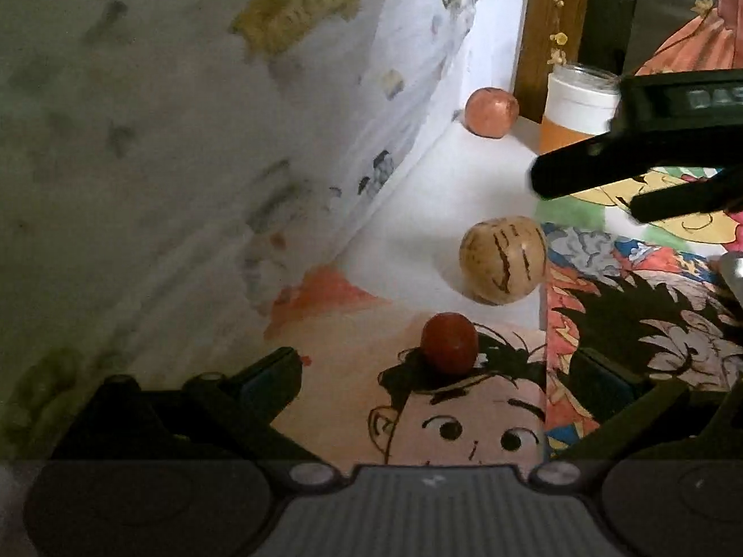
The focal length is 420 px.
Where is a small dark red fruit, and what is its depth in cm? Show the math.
Location: (450, 343)
Edges: (445, 375), (454, 313)
Span in pixels = √((454 − 445)² + (375 − 313)²) = 63 px
True span ≈ 3.1 cm
Distance from the camera = focal length × true span ÷ span in pixels = 420 × 3.1 ÷ 63 = 20.7 cm
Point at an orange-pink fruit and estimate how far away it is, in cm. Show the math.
Location: (491, 112)
Edges: (465, 104), (516, 121)
Span in pixels = √((516 − 465)² + (121 − 104)²) = 54 px
True span ≈ 6.3 cm
Distance from the camera = focal length × true span ÷ span in pixels = 420 × 6.3 ÷ 54 = 49.0 cm
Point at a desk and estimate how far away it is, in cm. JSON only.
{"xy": [477, 191], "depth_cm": 37.1}
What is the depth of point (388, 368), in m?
0.201
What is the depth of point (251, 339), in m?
0.147
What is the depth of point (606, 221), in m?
0.356
